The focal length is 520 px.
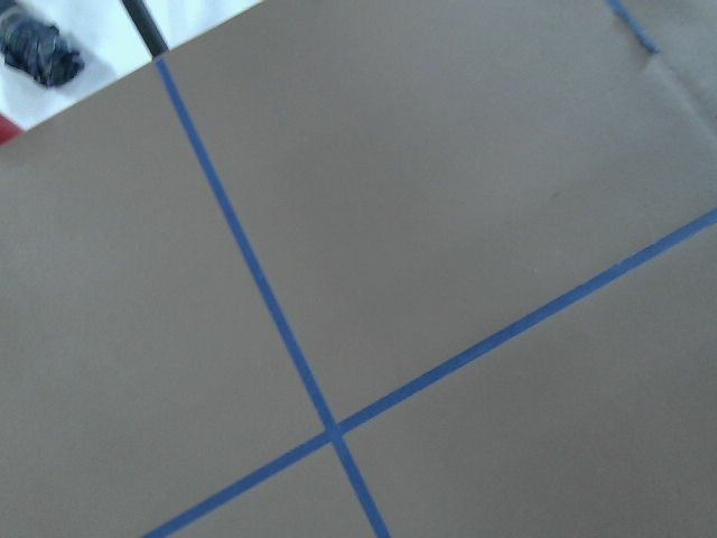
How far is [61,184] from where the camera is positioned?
49.9 cm

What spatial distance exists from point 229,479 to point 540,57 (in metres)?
0.455

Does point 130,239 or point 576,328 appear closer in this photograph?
point 576,328

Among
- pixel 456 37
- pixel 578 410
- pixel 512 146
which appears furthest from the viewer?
pixel 456 37

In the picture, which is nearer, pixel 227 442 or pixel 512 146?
pixel 227 442

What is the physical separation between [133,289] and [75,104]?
0.207m

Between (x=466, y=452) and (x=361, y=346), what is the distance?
0.116 metres

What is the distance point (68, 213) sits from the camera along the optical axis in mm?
490

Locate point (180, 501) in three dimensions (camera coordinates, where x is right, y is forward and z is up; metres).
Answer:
(-0.143, 0.417, -0.184)

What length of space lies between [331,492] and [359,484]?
0.023 m

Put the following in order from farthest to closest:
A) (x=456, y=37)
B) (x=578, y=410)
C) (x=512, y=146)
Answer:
(x=456, y=37) > (x=512, y=146) > (x=578, y=410)

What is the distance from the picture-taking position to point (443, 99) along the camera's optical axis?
18.78 inches

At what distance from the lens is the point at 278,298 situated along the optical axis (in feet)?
1.472

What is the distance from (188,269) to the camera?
46.4cm

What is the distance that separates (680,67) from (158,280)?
501mm

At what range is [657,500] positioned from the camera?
38.2 centimetres

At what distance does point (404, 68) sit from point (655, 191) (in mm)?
245

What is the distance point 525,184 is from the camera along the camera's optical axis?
450 mm

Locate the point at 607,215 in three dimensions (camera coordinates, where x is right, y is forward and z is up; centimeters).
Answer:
(20.8, 43.6, 4.7)

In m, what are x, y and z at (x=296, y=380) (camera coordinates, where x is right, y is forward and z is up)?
(-0.052, 0.430, -0.090)

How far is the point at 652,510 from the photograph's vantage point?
38.0 centimetres

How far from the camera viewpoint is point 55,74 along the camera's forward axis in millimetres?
611

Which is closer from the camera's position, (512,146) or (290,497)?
(290,497)
